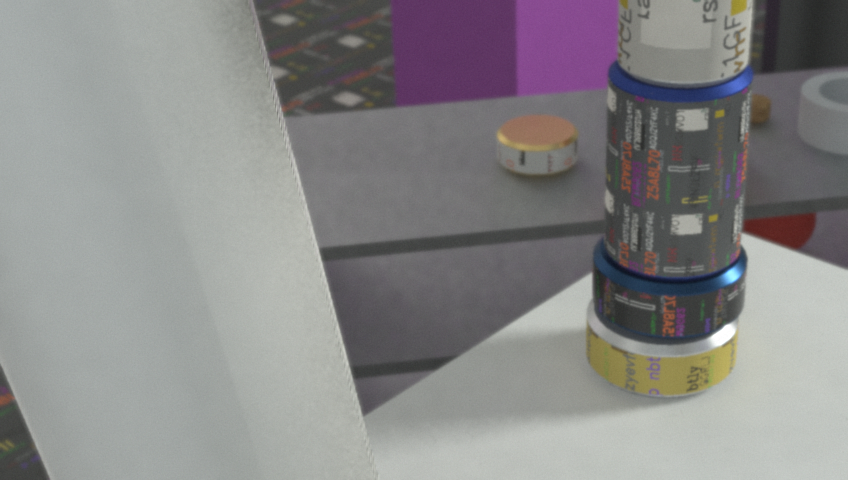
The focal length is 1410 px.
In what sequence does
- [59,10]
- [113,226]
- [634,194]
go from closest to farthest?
[59,10], [113,226], [634,194]

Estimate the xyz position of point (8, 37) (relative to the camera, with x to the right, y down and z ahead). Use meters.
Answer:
(-0.074, -0.036, 0.250)

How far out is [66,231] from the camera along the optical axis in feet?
0.893

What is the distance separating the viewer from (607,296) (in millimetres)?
772

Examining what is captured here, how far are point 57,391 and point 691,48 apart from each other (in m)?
0.457

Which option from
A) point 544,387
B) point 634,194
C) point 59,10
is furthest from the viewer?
point 544,387

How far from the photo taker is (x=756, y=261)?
0.904 meters

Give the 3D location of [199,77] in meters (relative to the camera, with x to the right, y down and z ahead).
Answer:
(-0.043, -0.031, 0.271)

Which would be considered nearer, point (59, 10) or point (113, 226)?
point (59, 10)

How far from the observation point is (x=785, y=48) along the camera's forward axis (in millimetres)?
3178

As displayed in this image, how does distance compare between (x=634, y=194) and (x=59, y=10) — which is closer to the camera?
(x=59, y=10)

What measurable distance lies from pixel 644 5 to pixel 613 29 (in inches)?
100.40

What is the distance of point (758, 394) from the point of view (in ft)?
2.552

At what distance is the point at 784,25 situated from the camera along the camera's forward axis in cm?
314.1

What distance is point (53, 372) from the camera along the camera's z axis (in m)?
0.294

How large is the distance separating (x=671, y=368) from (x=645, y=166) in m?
0.117

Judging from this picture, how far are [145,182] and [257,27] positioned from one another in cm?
4.7

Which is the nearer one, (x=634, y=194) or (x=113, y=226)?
(x=113, y=226)

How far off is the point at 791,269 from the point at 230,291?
0.662 metres

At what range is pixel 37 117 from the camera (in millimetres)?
259

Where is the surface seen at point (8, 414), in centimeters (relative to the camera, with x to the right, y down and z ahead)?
(-69.2, 29.1, 235.3)

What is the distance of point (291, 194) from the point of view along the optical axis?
0.998 ft

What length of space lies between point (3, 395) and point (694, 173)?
1913 millimetres
